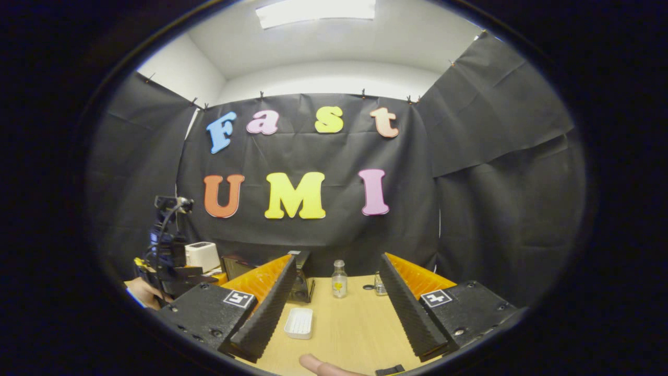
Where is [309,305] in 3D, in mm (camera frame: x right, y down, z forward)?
(-100, 508, 513)

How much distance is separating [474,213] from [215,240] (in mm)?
1517

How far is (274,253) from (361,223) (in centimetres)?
54.1

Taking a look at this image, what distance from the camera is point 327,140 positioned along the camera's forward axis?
1026 mm

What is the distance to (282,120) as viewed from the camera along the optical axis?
1.023 m

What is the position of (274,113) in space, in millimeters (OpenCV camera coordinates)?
(-433, -638, 1013)

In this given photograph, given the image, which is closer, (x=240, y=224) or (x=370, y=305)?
(x=370, y=305)

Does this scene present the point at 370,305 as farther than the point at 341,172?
No

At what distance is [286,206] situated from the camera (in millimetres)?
927

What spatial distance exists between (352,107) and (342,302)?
1337mm

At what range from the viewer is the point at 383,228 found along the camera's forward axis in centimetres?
94.2

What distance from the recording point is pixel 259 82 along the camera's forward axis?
1.236 m

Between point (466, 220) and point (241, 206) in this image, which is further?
point (241, 206)

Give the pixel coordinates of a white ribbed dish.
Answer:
[299, 322]

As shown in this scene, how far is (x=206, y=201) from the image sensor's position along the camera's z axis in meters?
0.851

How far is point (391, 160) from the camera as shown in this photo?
1.003 metres

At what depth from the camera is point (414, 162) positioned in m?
1.020

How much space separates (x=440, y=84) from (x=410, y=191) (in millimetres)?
902
